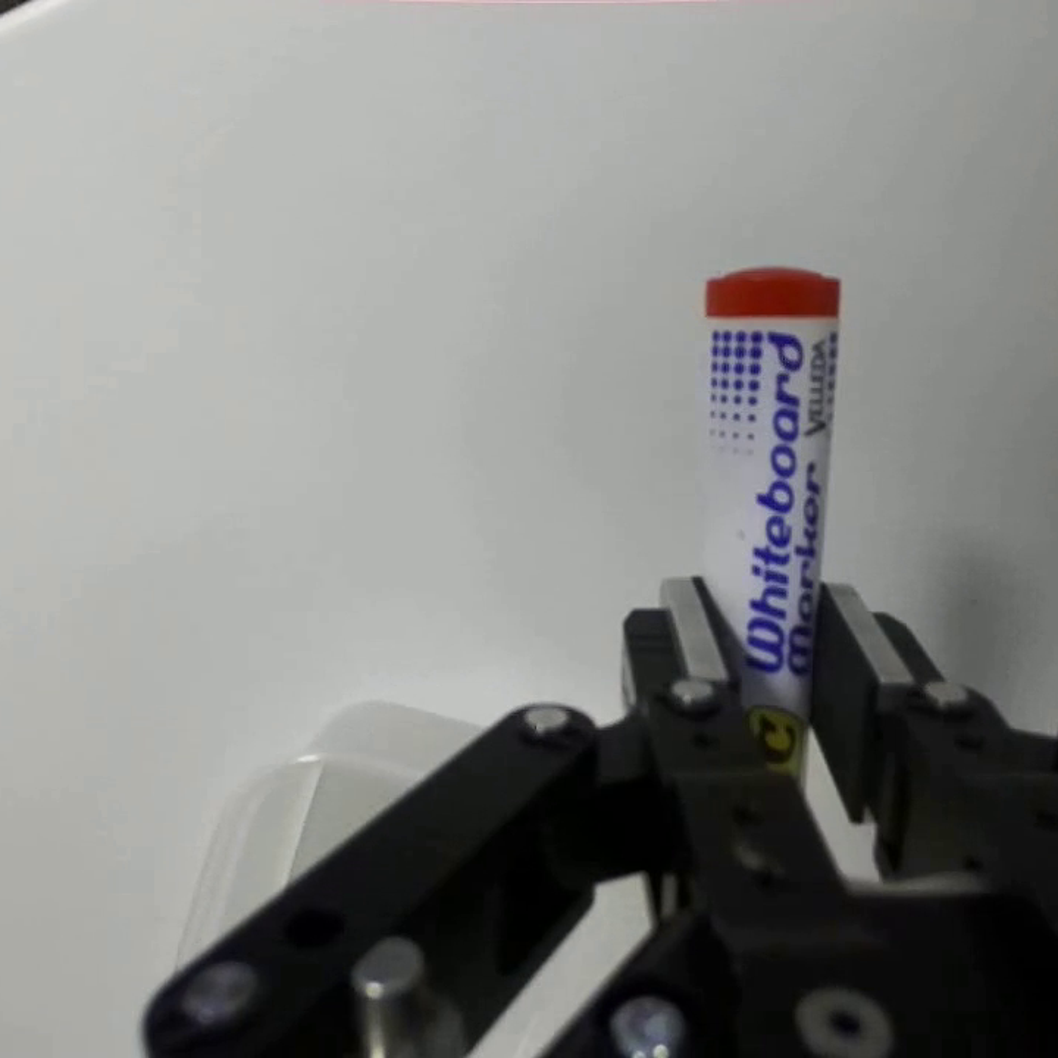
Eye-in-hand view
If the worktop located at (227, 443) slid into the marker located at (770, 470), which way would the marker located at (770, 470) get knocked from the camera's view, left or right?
right

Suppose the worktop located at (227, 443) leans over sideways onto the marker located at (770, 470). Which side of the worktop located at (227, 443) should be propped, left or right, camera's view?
right

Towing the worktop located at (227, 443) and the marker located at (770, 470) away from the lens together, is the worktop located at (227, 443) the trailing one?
no

